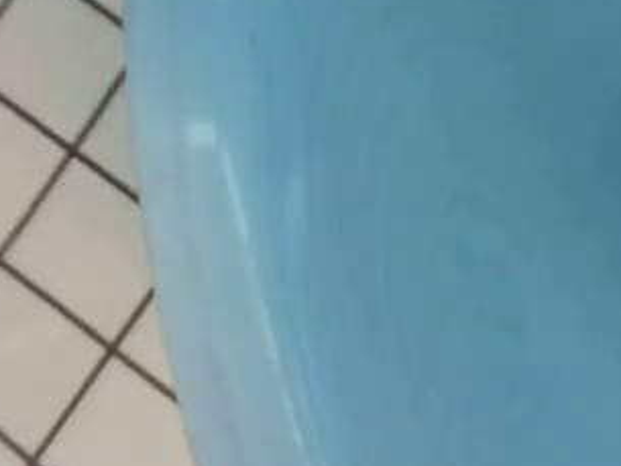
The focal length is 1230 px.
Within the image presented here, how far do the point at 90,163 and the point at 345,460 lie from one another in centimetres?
20.1

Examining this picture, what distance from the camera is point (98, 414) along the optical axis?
0.40 meters

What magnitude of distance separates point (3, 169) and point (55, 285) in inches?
1.73

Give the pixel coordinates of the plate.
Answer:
(546, 257)

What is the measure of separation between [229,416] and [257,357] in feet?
0.04

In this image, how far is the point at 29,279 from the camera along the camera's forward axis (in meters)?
0.41

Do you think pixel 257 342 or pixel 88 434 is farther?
pixel 88 434

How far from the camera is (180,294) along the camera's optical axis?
0.834ft

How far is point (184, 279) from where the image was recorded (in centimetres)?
25.4

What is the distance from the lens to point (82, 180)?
410 mm

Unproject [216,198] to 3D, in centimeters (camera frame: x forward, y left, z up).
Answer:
(24.7, 1.9, 0.7)

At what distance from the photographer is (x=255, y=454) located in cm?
24.8

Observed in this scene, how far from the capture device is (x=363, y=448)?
231 mm

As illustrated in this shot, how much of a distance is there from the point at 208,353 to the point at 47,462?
17.4 centimetres

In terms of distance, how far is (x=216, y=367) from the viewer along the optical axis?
253 mm

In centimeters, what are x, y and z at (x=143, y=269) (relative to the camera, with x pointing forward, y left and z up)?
(40.0, 5.3, -1.2)

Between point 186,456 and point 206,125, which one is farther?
point 186,456
